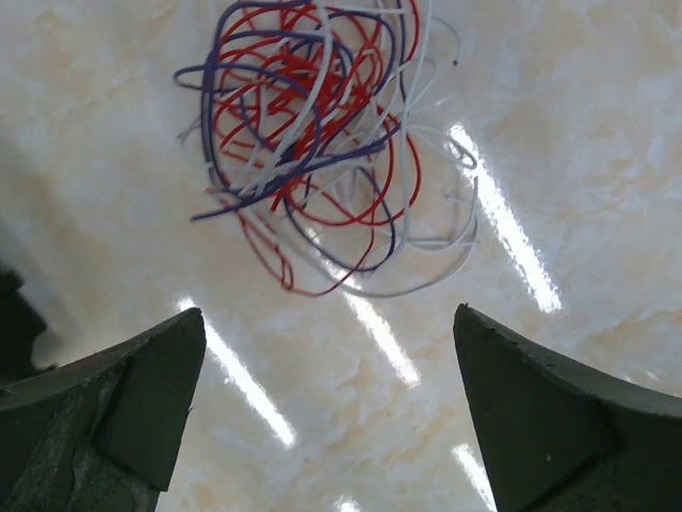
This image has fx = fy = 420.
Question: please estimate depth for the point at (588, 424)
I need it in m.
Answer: 0.072

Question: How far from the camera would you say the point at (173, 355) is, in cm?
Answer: 11.8

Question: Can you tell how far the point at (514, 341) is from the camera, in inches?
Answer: 4.3

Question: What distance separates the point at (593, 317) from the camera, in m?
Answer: 0.226

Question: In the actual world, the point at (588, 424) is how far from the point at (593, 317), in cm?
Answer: 18.1

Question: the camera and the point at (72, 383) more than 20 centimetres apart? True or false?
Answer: False

